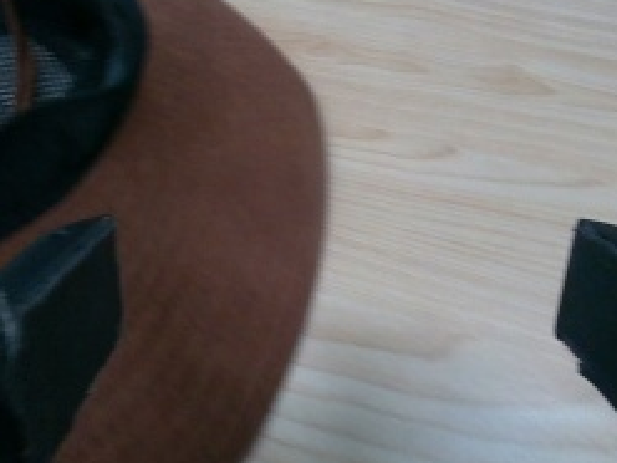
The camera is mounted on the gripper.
Q: What's the distance to the spot at <476, 382> from the camera position?
[A] 28.7 centimeters
[B] 19.2 centimeters
[C] 12.8 centimeters
[D] 8.6 centimeters
A: [B]
Q: What's the depth to the spot at <456, 212>?
[A] 9.8 centimeters
[B] 37.1 centimeters
[C] 15.2 centimeters
[D] 23.8 centimeters
A: [D]
Q: how far behind the spot at <247, 319>, depth-wise, is the spot at <491, 68>?
[A] 6.2 centimeters
[B] 10.8 centimeters
[C] 32.2 centimeters
[D] 18.6 centimeters
A: [B]
Q: Is the gap between the camera and the spot at <461, 314> smaller than 28 centimeters?
[A] No
[B] Yes
A: [B]
Q: camera distance: the spot at <95, 322> less than the spot at <312, 319>?
[A] No
[B] Yes
A: [B]
Q: What's the spatial distance between the spot at <461, 314> and the spot at <95, 322>?
[A] 8.3 centimeters
[B] 15.4 centimeters
[C] 53.6 centimeters
[D] 28.8 centimeters
A: [B]
Q: Kindly provide the distance between the spot at <312, 319> and the spot at <247, 319>.
[A] 5.1 centimeters
[B] 2.5 centimeters
[C] 1.2 centimeters
A: [B]
